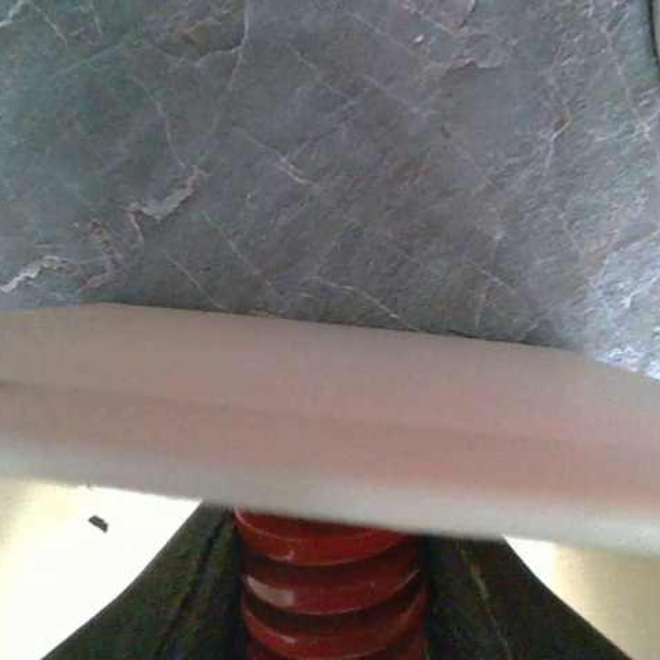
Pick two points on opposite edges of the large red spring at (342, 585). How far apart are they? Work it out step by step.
True size ≈ 2.8 cm
Opposite edges: (242, 585), (426, 585)
Size in the image = 426 - 242 = 184 px
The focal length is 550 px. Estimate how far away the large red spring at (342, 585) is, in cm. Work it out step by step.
Distance = focal length * true size / size in the image = 550 * 2.8 / 184 = 8.4 cm
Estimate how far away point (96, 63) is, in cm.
9.4
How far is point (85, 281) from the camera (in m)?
0.10
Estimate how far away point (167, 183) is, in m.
0.10
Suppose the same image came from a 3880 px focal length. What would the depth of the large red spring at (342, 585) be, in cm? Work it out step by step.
Distance = focal length * true size / size in the image = 3880 * 2.8 / 184 = 59.0 cm
